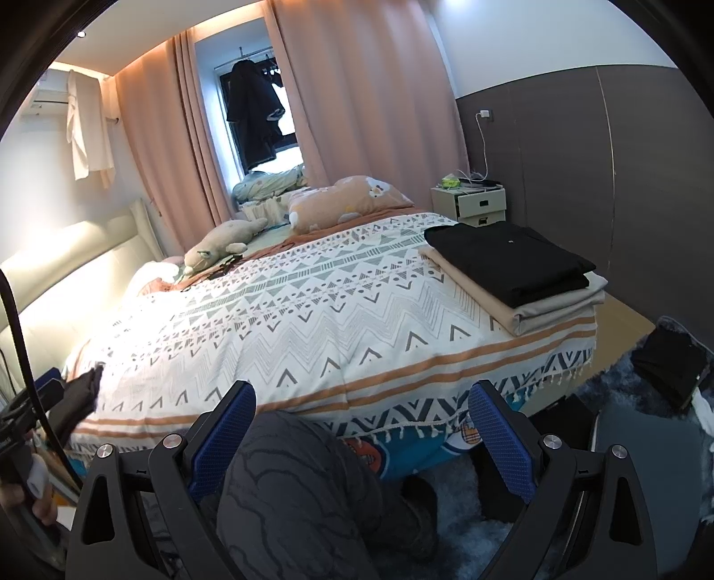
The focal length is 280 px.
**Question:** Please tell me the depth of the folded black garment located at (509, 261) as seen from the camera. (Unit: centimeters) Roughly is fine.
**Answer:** The folded black garment located at (509, 261) sits about 47 centimeters away.

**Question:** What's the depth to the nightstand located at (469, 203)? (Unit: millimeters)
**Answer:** The depth is 1631 millimeters.

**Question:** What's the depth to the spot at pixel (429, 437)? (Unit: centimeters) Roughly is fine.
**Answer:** It's roughly 48 centimeters from the lens.

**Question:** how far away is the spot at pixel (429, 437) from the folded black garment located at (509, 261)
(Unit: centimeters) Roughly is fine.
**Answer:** It comes to 37 centimeters.

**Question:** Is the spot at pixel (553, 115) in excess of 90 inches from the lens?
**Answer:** no

